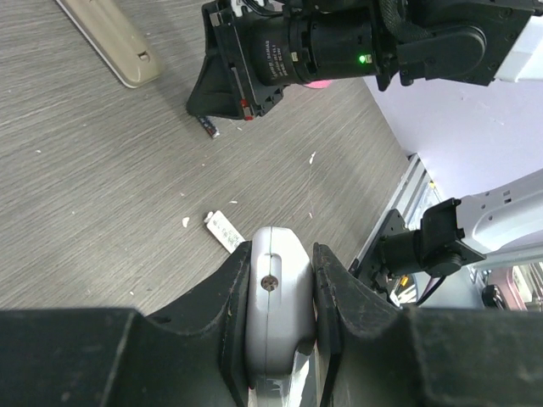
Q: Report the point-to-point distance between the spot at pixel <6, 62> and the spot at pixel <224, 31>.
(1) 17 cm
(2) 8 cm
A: 1
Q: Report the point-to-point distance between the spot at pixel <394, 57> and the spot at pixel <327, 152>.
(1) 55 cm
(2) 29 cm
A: 2
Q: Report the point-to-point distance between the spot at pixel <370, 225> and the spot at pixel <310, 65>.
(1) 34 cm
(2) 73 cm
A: 1
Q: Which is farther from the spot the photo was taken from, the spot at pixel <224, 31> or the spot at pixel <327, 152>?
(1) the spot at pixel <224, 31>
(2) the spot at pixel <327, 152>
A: 2
